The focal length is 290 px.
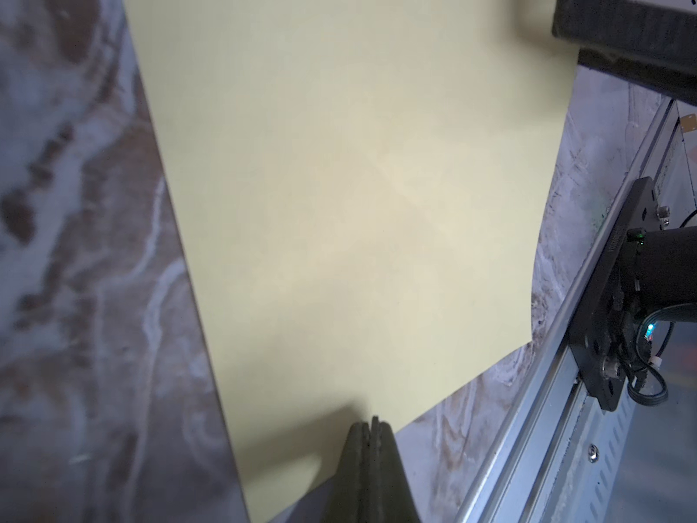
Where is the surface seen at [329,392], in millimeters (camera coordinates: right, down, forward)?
(-5, 38, 90)

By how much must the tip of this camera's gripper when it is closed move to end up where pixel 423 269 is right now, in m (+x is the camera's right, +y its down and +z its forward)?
(0.022, -0.050, 0.016)

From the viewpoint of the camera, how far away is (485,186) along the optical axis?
12.6 centimetres

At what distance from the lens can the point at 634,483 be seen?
201mm

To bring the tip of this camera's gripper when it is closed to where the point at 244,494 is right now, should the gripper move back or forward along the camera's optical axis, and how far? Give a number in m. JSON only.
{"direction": "back", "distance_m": 0.018}

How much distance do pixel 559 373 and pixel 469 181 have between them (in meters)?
0.12

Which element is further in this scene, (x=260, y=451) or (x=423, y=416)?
(x=423, y=416)

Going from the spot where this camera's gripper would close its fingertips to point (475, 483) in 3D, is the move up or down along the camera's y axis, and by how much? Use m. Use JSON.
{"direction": "down", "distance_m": 0.035}

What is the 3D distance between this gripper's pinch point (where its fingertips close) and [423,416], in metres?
0.03

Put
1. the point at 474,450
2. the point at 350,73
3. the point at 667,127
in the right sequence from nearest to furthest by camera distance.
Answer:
the point at 350,73, the point at 474,450, the point at 667,127

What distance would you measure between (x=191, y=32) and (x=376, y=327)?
3.52 inches

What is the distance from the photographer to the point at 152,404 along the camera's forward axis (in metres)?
0.07

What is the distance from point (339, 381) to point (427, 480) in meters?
0.05

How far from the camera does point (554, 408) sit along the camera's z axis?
153mm

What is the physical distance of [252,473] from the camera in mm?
78

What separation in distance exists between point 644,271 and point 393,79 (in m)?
0.23

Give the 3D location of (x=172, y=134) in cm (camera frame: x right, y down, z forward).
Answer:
(-4.1, -2.8, 7.3)

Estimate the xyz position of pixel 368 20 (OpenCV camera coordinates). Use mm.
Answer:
(6, -69, 93)

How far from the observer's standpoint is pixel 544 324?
15.5 cm

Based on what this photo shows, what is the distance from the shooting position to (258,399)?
0.259ft

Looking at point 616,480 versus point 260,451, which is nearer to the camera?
point 260,451

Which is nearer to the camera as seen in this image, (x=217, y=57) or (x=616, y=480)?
(x=217, y=57)

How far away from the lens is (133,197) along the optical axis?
69mm

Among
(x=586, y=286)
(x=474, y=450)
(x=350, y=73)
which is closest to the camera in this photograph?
(x=350, y=73)

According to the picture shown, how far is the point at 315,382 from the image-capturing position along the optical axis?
0.287ft

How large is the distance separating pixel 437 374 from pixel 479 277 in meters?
0.04

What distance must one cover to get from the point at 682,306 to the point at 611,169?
0.10 meters
